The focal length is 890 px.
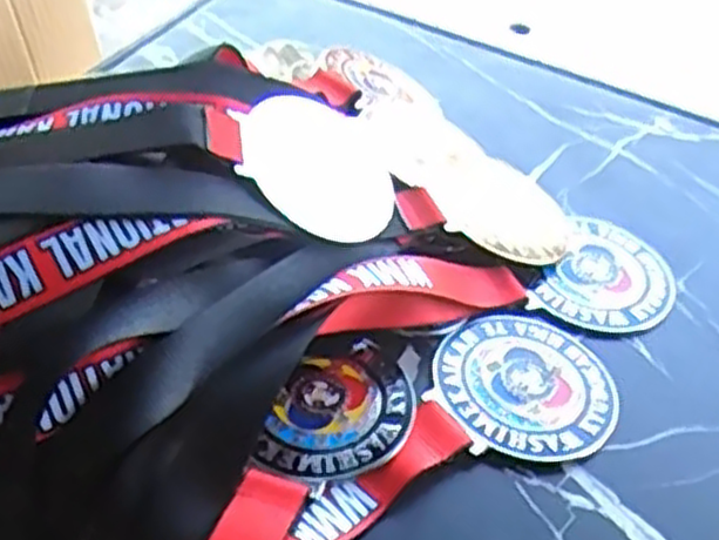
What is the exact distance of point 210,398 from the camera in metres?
0.322

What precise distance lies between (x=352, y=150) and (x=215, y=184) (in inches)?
3.15

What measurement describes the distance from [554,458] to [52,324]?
0.197 m

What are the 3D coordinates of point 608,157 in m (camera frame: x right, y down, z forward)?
(0.138, -0.062, 0.500)

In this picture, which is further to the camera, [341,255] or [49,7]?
[49,7]

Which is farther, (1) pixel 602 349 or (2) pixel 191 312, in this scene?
(1) pixel 602 349

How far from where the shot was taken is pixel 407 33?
57.9cm

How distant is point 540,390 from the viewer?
0.372 meters

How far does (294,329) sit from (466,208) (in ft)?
0.415

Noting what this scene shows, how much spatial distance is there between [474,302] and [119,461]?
0.170 m

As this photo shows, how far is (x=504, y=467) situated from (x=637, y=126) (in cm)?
26.1

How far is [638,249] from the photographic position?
0.444 meters

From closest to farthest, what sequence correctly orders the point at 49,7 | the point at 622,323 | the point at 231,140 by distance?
the point at 231,140, the point at 622,323, the point at 49,7

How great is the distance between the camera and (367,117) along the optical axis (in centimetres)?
44.7

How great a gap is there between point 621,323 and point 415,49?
0.234 m

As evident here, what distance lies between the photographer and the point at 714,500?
34.9cm

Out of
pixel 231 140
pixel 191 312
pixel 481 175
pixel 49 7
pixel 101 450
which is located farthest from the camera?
pixel 49 7

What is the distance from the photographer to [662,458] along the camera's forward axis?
1.175 ft

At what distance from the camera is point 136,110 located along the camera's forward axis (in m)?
0.367

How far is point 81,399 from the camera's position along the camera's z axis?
0.310 meters

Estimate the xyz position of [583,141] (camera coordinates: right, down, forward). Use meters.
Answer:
(0.127, -0.073, 0.509)

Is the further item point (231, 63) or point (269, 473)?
point (231, 63)

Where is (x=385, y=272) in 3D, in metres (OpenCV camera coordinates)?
(0.011, 0.001, 0.366)
